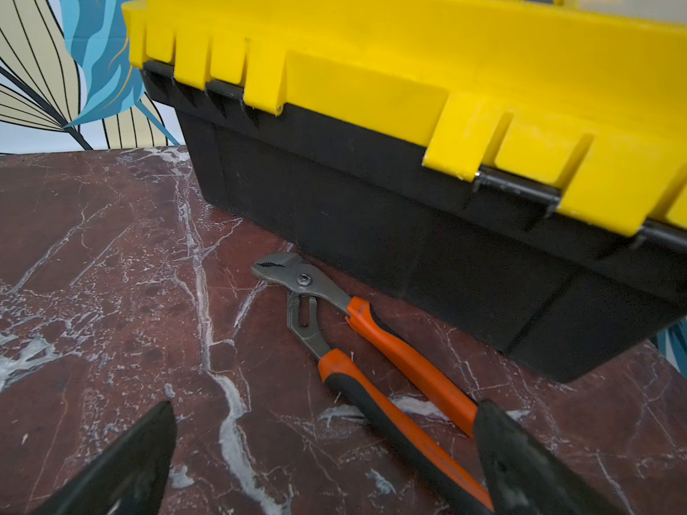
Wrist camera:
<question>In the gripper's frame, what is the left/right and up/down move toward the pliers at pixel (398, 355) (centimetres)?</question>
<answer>Right by 4.7 centimetres, then down by 5.8 centimetres</answer>
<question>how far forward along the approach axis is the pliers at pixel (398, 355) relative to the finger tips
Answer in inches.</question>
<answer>3.2 inches</answer>
